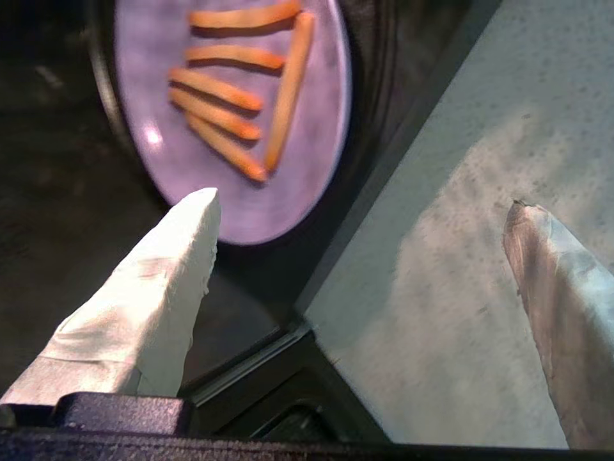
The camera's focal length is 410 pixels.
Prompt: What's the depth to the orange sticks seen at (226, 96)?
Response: The orange sticks seen at (226, 96) has a depth from the camera of 0.261 m.

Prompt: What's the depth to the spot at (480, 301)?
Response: The spot at (480, 301) has a depth from the camera of 0.270 m.

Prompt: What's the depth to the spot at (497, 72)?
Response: The spot at (497, 72) has a depth from the camera of 0.226 m.

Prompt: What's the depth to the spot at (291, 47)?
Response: The spot at (291, 47) has a depth from the camera of 0.224 m.

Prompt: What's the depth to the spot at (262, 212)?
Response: The spot at (262, 212) has a depth from the camera of 0.274 m.

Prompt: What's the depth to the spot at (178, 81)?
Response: The spot at (178, 81) has a depth from the camera of 0.292 m.

